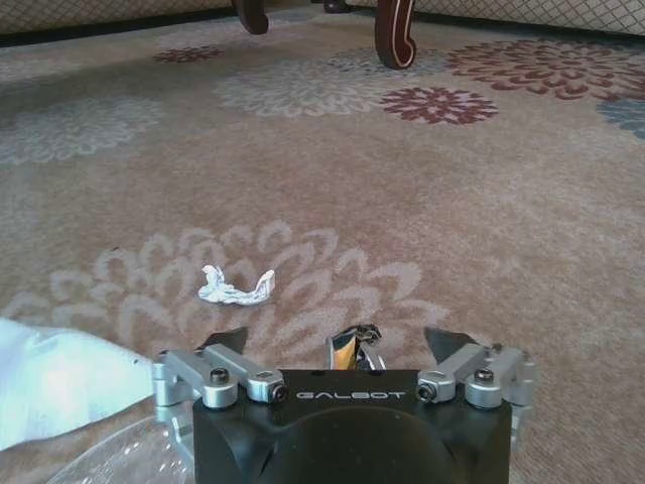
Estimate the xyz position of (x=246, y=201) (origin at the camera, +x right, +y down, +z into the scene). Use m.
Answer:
(-0.087, -0.054, 0.488)

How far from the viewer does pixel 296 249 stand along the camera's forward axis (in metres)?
0.408

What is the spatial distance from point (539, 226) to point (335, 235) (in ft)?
0.726

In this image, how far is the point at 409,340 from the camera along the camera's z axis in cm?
31.1

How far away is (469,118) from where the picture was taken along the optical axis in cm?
67.9

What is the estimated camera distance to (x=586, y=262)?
1.231 feet

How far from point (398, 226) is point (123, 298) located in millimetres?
285

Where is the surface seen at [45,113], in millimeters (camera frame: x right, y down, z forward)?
(-550, -266, 794)

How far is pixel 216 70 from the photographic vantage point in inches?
39.77

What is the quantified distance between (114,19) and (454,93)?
1.380 metres

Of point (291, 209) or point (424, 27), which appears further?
point (424, 27)

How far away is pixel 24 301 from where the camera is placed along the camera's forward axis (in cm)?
36.2

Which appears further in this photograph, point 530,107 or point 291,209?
point 530,107

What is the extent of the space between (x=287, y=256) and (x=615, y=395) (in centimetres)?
28.3

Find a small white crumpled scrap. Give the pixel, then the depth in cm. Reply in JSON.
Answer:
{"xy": [228, 295], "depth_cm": 34.4}

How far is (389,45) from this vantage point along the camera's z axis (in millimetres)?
913

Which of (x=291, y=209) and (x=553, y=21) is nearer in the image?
(x=291, y=209)

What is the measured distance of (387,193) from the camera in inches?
19.33
